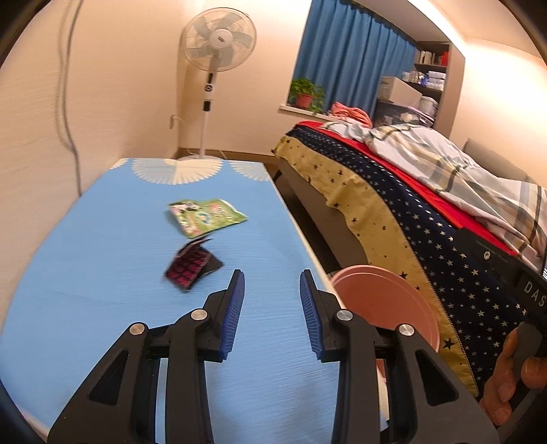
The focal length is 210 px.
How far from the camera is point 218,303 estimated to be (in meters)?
0.085

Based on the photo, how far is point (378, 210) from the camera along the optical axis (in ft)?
1.585

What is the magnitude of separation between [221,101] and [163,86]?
587 millimetres

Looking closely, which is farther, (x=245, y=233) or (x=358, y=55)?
(x=358, y=55)

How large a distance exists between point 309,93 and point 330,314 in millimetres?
1925

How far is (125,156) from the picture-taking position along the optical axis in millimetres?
543

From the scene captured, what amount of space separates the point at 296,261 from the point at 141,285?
8.65 inches

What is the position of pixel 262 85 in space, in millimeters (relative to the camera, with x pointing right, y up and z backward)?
(-85, 1006, -1304)

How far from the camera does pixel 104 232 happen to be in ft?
0.873

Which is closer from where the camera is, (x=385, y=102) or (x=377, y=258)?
(x=377, y=258)

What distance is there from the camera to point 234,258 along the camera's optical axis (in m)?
0.298

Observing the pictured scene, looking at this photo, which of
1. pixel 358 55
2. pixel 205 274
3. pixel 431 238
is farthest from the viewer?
pixel 358 55

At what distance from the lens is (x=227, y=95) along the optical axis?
1285 millimetres

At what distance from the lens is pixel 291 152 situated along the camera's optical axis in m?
1.087

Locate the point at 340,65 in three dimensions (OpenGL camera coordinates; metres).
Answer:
(0.747, 1.785, -1.798)

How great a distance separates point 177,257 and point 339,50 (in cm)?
258.5

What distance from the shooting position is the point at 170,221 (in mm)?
335

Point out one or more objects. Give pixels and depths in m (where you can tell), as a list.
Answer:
- pink bin [386,301]: 0.399 m
- green snack wrapper [205,217]: 0.344 m
- blue-covered table [85,246]
